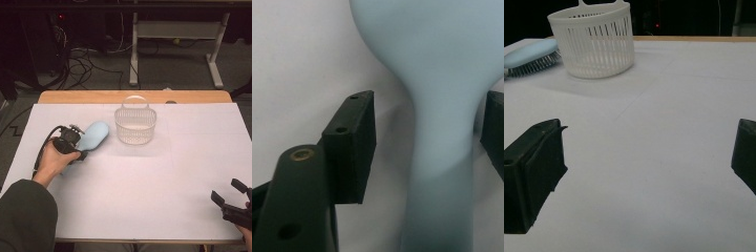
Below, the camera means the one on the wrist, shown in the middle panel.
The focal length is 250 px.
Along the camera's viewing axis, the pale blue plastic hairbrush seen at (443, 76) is 2.9 inches out.
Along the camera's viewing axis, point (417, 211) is 3.1 inches out.
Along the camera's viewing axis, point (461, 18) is 2.8 inches out.
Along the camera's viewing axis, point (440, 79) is 3.0 inches out.
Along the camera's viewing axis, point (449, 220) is 2.9 inches out.
